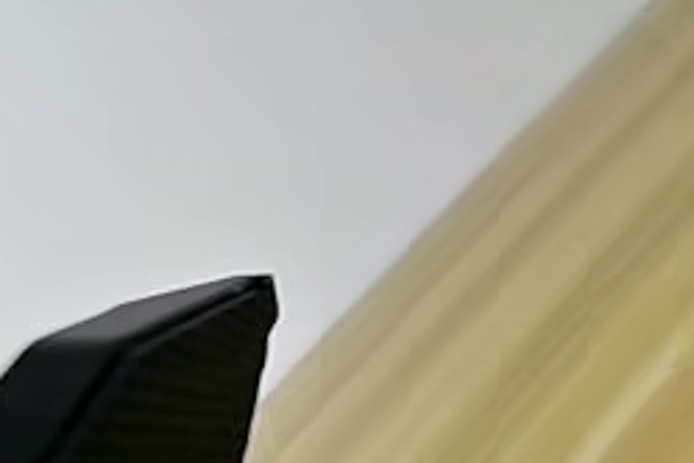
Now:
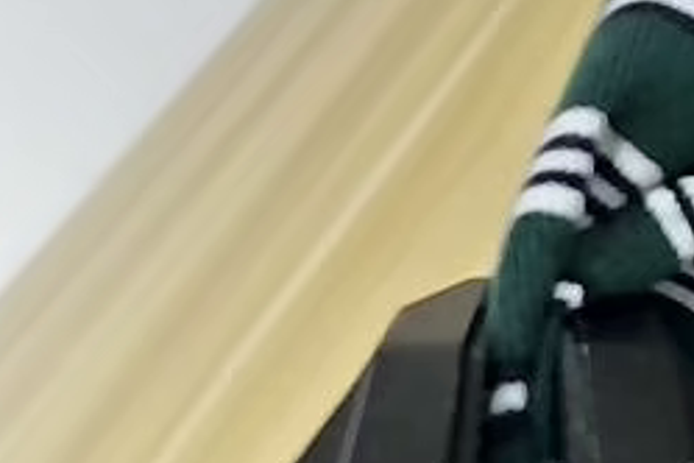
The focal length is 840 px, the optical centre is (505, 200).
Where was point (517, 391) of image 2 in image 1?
moved
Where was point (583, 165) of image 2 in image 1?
moved
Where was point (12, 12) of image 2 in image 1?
[315, 149]
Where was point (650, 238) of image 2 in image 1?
moved
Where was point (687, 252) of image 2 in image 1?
moved
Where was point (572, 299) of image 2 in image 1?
moved
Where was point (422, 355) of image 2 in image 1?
on the gripper
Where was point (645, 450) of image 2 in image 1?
on the gripper
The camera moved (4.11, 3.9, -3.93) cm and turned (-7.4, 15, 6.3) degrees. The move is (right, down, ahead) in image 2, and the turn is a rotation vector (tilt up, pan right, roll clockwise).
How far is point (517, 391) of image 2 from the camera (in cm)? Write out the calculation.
Same point in image 1: it moved, so can't triangulate
Depth ≈ 7.0 cm
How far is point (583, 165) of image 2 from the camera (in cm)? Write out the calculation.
Same point in image 1: it moved, so can't triangulate
Depth ≈ 7.8 cm
